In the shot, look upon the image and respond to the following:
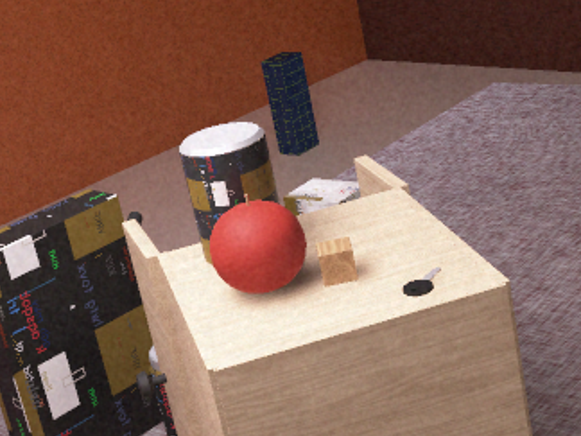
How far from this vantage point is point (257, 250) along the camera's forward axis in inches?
37.21

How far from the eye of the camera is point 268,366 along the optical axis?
34.93 inches

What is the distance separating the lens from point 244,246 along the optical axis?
0.946m

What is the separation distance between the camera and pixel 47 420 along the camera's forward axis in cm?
137.5

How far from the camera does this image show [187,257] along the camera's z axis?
3.572ft

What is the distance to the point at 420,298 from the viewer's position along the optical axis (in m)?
0.922

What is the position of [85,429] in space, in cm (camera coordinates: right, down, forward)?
(-23.7, 24.5, 141.3)

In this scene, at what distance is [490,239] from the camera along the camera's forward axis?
180.6 cm

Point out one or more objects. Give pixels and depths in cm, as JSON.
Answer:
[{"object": "box", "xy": [61, 334], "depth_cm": 137.2}, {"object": "block", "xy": [336, 261], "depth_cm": 96.7}]

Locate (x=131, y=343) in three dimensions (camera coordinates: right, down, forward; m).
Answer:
(-0.187, 0.149, 1.442)

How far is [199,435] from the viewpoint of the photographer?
117.8 centimetres
